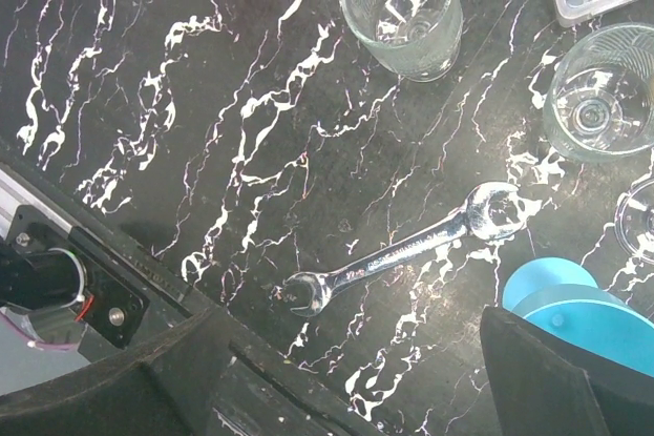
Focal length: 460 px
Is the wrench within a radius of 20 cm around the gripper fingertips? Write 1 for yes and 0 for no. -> 0
